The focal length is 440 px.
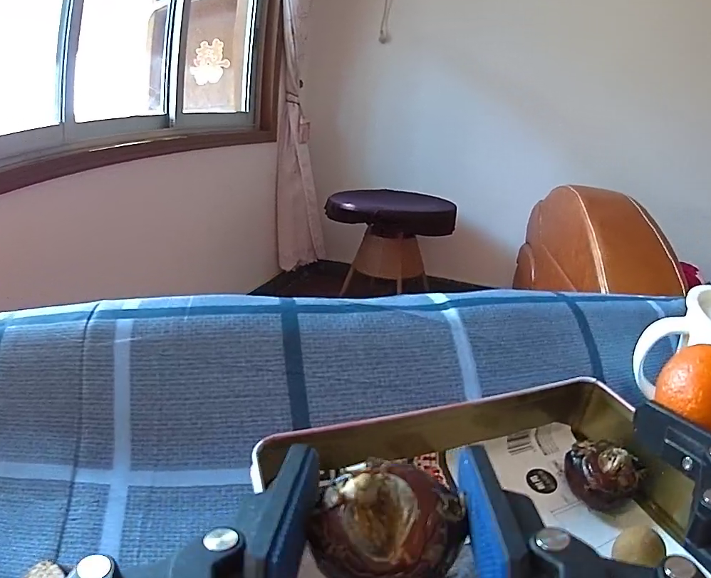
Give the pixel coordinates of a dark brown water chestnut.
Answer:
(386, 537)

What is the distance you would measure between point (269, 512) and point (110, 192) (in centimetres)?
144.7

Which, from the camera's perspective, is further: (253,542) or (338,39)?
(338,39)

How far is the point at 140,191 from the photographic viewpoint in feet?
4.514

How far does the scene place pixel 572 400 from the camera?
0.236 metres

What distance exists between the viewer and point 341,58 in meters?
2.220

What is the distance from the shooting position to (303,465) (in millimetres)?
107

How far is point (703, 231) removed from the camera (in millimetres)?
1905

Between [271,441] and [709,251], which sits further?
[709,251]

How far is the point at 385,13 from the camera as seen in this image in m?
2.073

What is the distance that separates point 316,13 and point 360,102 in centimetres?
62.5

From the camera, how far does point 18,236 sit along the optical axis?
92.8 cm

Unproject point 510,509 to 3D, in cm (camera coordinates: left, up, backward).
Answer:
(-3.4, -4.8, -8.2)

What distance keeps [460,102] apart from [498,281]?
1029mm

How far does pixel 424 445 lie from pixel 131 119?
1.567m

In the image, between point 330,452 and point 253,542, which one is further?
point 330,452

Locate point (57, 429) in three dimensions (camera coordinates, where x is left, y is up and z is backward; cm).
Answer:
(17.8, -7.5, -20.4)

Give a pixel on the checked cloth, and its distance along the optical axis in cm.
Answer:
[115, 395], 22.2 cm

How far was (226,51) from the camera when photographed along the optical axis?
1.812 m
